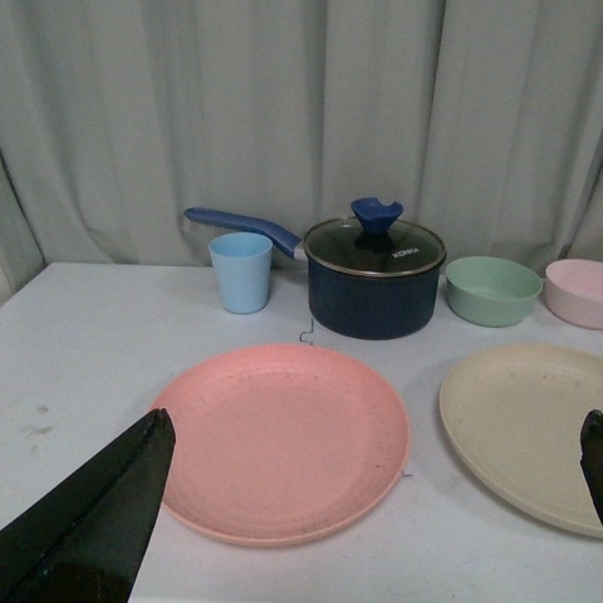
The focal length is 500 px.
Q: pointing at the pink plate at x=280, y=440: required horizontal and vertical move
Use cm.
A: 4.4 to the left and 25.3 down
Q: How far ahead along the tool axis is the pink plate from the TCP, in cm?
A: 24.9
